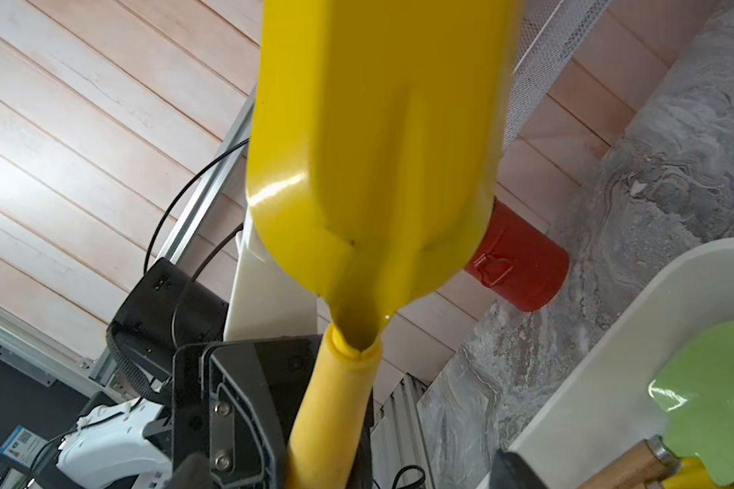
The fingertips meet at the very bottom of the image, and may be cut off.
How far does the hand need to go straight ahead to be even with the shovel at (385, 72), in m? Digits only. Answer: 0.035
